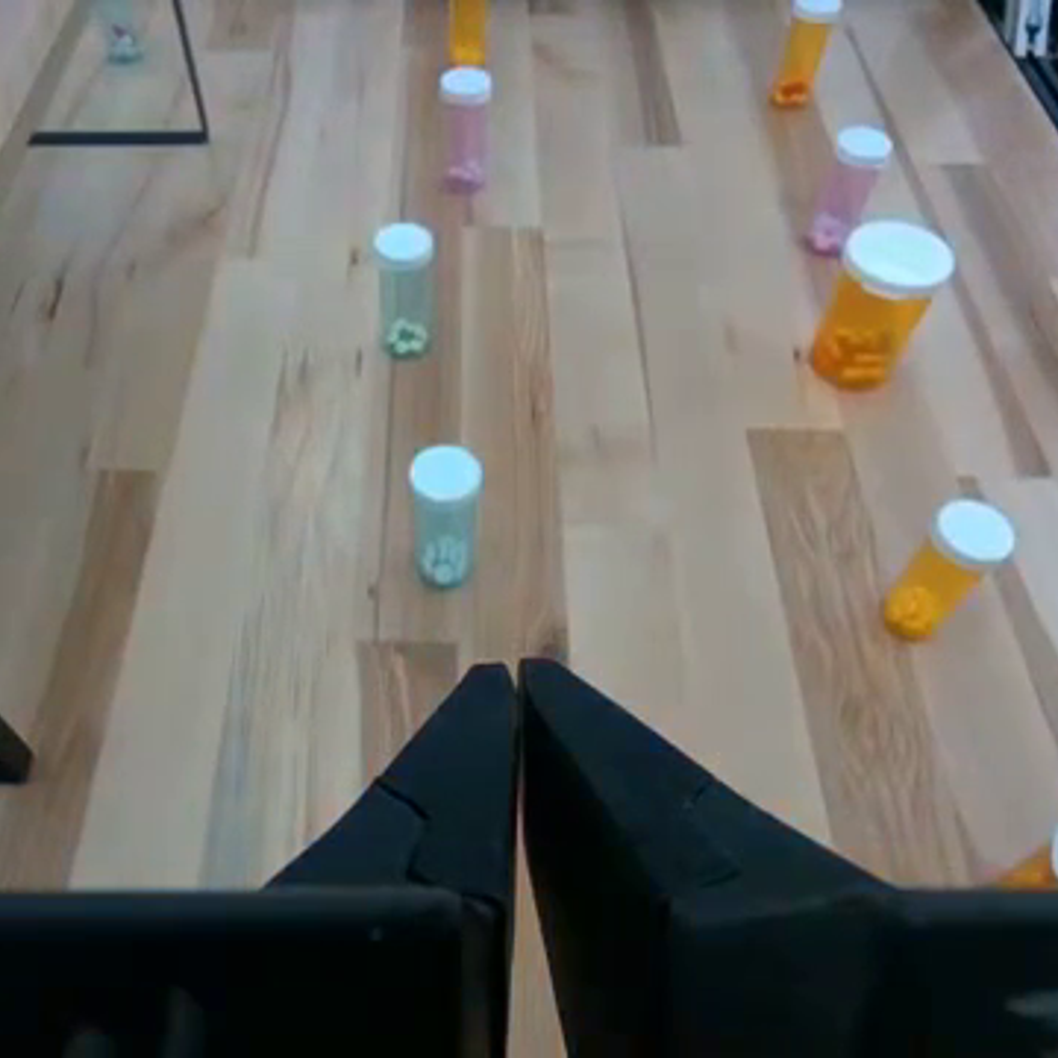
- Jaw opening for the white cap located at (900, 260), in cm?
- roughly 4.5 cm
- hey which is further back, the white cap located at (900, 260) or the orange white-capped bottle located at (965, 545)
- the white cap
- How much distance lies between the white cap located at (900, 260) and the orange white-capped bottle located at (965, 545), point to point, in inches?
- roughly 5.7 in
